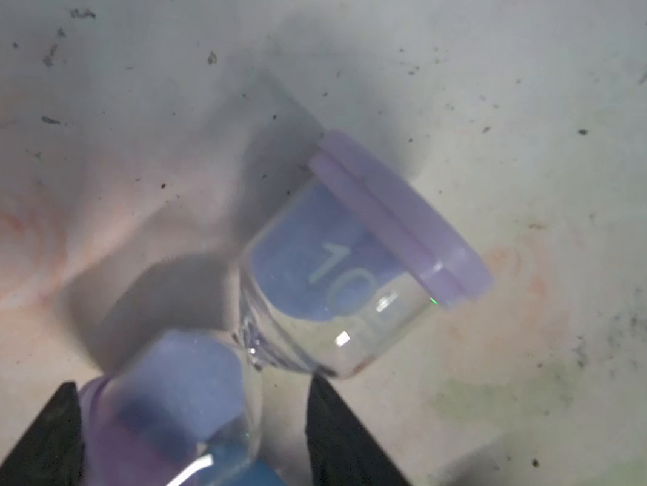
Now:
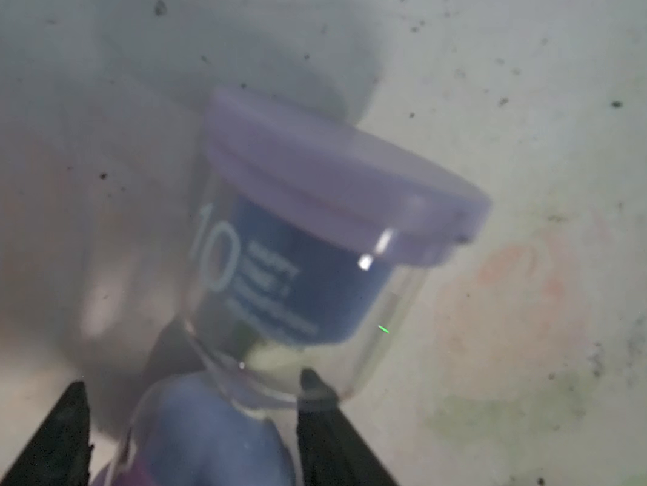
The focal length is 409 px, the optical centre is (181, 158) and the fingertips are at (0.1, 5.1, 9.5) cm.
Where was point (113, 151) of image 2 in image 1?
[171, 166]
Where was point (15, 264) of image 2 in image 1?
[90, 254]
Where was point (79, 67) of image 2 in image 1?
[148, 102]
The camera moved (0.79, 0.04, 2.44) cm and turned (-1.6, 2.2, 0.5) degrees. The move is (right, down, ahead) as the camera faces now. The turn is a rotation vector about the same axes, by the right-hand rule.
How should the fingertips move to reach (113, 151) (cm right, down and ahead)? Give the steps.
In image 1: (171, 166)
Lens distortion: small
Without the rotation = (171, 166) rotated by (1.6, -2.2, -0.5) degrees = (155, 155)
Parallax in x = 155 - 113 = 42 px
Pixels from centre = 155 - 181 = -26 px
Depth = (focal length * move right - pixels from centre * move ahead) / parallax = (409 * 0.79 - (-26) * 2.44) / 42 = (323.11 - (-63.44)) / 42 = 386.55 / 42 = 9.2 cm
Right of the camera = (x - centre x) * depth / focal length = (113 - 181) * 9.2 / 409 = -1.5 cm
Down from the camera = (y - centre y) * depth / focal length = (151 - 158) * 9.2 / 409 = -0.2 cm
Offset = (right, down, depth) - fingertips = (-1.5, -0.2, 9.2) - (0.1, 5.1, 9.5) = (-1.6, -5.3, -0.3) cm
Would closing now pinch that exact spot? no
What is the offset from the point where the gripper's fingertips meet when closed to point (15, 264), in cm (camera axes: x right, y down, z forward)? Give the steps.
In image 1: (90, 254)
Lens distortion: small
Without the rotation = (90, 254) rotated by (1.6, -2.2, -0.5) degrees = (75, 244)
Parallax in x = 75 - 15 = 60 px
Pixels from centre = 75 - 181 = -106 px
Depth = (focal length * move right - pixels from centre * move ahead) / parallax = (409 * 0.79 - (-106) * 2.44) / 60 = (323.11 - (-258.64)) / 60 = 581.75 / 60 = 9.7 cm
Right of the camera ≈ -4.0 cm
Down from the camera ≈ 2.3 cm
Offset = (right, down, depth) - fingertips = (-4.0, 2.3, 9.7) - (0.1, 5.1, 9.5) = (-4.1, -2.8, 0.2) cm
Would closing now pinch that exact spot? no
